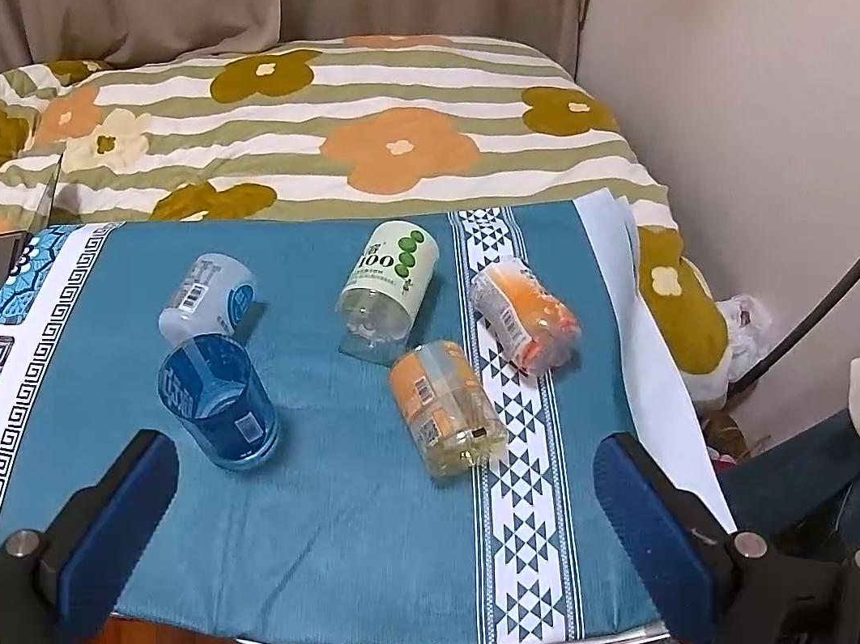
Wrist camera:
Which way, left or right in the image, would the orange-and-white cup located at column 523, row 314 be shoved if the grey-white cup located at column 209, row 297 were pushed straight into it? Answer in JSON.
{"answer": "right"}

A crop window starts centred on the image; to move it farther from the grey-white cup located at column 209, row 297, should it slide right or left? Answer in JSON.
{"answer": "right"}

